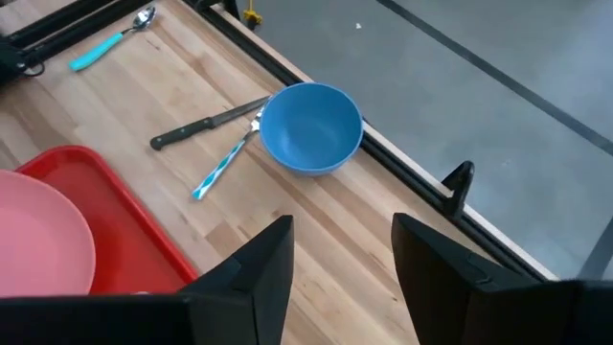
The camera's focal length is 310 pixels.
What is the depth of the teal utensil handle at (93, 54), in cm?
54.8
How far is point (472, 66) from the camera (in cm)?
171.8
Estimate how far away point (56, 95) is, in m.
0.542
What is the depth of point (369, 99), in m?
1.605
